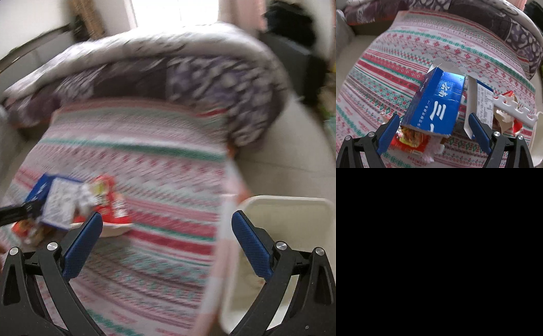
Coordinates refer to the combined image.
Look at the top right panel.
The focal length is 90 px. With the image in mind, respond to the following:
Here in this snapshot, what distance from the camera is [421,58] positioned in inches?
8.77

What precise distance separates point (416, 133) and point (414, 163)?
3.34 inches

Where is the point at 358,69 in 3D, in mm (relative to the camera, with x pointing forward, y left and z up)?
(203, 243, 50)

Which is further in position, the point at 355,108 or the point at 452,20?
the point at 452,20

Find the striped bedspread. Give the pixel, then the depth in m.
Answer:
[408,53], 0.227 m

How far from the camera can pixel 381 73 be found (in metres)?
0.202

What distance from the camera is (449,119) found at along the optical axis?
0.117 meters

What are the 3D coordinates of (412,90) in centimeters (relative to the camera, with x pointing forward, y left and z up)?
(19.1, 5.5, -1.4)

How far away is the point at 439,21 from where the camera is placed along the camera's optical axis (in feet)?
0.978

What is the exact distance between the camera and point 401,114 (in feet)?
0.559

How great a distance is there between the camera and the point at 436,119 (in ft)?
0.380

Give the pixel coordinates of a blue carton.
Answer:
[436, 101]

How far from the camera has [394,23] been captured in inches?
13.24

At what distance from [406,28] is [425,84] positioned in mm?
234

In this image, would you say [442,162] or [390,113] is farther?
[390,113]

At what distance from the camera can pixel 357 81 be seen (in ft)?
0.617

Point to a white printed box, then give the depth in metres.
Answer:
(483,104), 0.133 metres

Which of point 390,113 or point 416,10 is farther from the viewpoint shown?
point 416,10

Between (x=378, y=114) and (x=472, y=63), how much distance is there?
9.93 inches

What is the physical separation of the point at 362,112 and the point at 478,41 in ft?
1.240

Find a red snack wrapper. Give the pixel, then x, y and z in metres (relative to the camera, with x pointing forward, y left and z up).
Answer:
(410, 140), at (0.116, 0.042, -0.082)
